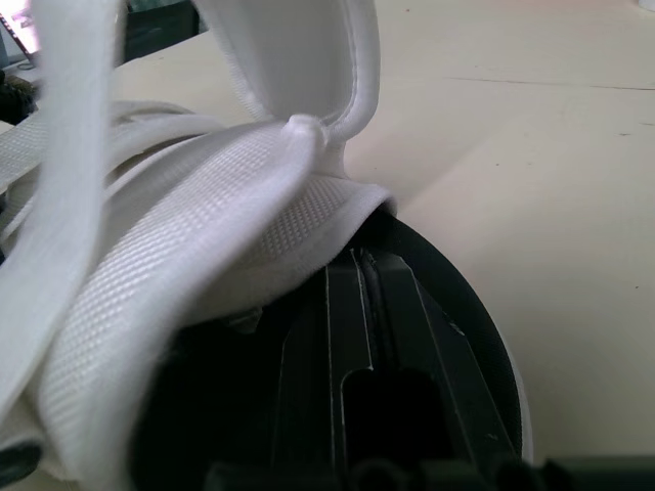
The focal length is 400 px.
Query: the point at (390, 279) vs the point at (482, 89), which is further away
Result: The point at (482, 89)
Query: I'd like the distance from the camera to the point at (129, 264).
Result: Around 6.2 centimetres
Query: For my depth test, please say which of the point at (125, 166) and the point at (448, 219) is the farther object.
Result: The point at (448, 219)
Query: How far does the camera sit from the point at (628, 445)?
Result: Around 8.2 centimetres
